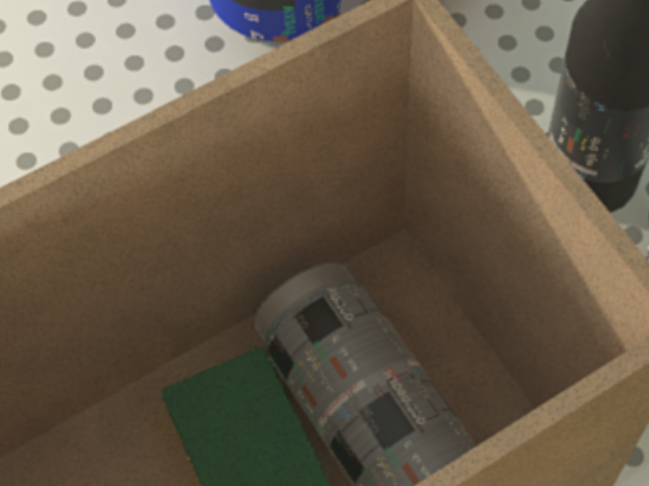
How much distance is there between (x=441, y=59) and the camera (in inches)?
22.72

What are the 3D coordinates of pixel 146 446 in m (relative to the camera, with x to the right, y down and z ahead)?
(-0.095, 0.109, 0.710)

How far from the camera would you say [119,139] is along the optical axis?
542 mm

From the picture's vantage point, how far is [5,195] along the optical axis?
532mm

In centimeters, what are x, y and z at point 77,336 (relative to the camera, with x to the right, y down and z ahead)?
(-11.9, 4.5, 64.9)

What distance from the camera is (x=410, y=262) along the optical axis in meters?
0.754

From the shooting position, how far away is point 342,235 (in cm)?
72.5

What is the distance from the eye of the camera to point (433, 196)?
684 mm

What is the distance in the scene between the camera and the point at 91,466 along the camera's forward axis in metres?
0.706

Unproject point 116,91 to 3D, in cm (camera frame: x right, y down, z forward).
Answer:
(-12.6, -9.2, 81.7)

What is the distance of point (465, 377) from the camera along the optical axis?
2.363ft

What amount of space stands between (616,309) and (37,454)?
333 mm

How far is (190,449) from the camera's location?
0.681m
